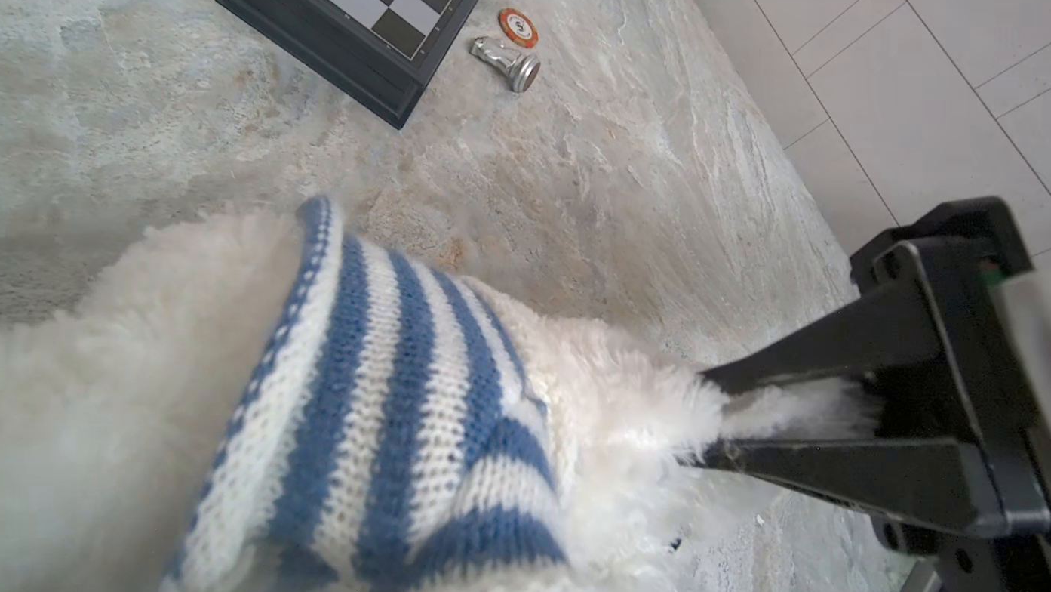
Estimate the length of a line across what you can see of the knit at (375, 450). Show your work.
Real size ≈ 5.3 cm
Edge pixels: (241, 401), (560, 518)
Size in the image = √((560 - 241)² + (518 - 401)²) = 340 px
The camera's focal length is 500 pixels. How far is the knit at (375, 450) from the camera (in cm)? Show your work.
Distance = focal length · real size / size in the image = 500 · 5.3 / 340 = 7.8 cm
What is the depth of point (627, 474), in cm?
14.2
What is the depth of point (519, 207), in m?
0.357
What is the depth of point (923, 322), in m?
0.132
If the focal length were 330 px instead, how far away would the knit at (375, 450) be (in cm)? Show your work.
Distance = focal length · real size / size in the image = 330 · 5.3 / 340 = 5.1 cm
